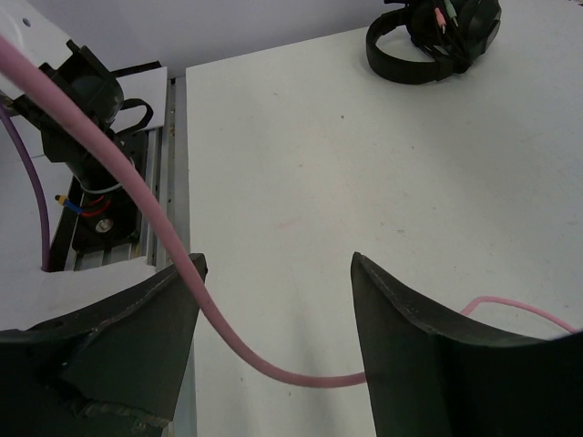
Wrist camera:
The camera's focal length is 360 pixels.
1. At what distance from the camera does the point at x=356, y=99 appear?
49.1 centimeters
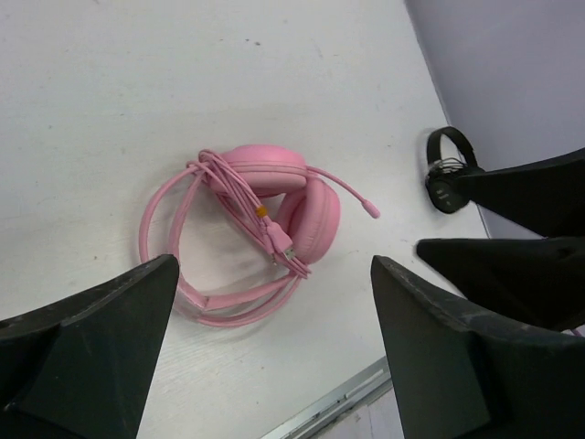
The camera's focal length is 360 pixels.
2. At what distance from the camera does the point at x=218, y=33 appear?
47.8 centimeters
